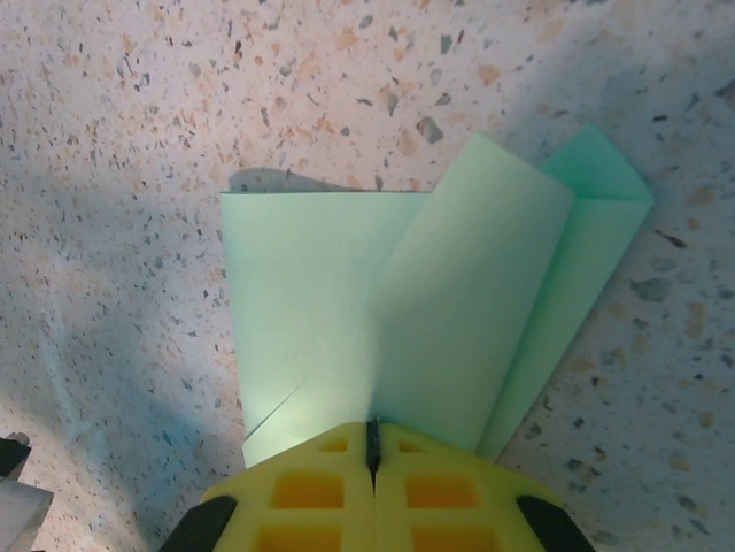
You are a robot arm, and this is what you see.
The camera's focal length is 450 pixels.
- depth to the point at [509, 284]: 2.8 in
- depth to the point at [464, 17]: 2.6 in
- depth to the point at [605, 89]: 2.3 in
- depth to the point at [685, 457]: 2.5 in
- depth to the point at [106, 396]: 6.1 in
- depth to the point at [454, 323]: 3.1 in
